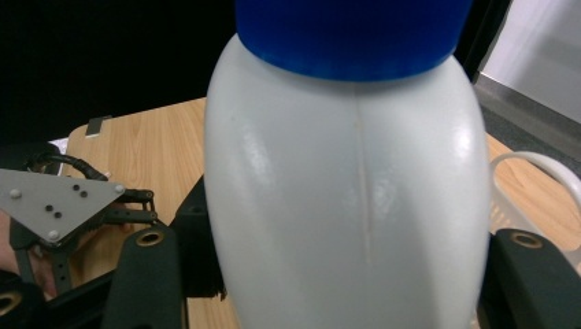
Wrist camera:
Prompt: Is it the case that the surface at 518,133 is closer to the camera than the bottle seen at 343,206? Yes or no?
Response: No

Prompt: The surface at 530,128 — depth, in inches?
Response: 53.8 in

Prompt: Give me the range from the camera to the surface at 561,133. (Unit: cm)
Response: 129.9 cm

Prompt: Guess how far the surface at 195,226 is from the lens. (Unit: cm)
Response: 7.4 cm

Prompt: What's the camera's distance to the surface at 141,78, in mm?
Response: 1170 mm

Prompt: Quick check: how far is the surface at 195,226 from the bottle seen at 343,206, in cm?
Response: 3.9 cm

